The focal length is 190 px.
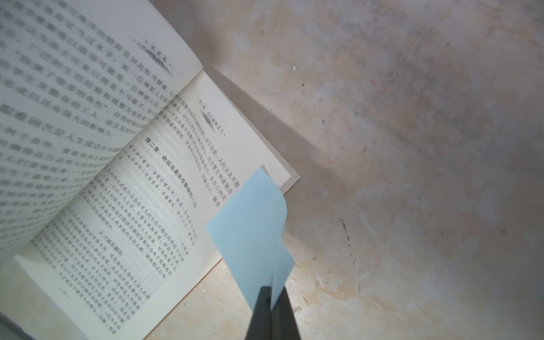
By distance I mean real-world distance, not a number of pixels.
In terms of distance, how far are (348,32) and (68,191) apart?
230 mm

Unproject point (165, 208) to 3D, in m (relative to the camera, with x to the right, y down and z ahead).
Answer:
(-0.083, 0.023, 0.151)

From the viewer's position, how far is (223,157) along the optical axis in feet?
0.483

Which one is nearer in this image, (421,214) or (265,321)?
(265,321)

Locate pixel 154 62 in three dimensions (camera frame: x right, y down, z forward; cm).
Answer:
(-6.9, -6.4, 11.4)

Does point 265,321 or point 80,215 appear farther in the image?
point 80,215

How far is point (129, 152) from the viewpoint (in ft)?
0.490

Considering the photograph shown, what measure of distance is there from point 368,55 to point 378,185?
0.311 ft

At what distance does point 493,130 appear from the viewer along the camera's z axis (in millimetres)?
144

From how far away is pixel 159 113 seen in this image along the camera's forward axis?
14.6cm

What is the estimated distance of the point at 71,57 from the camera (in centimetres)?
9.1

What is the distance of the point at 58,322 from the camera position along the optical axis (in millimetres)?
162

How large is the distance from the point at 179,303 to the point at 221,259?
49mm

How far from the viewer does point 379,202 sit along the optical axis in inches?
5.84

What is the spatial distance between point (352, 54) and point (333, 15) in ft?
0.105

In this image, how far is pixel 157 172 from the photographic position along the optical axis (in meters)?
0.150

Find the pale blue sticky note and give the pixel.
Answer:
[253,232]

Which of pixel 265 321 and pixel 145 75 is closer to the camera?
pixel 265 321
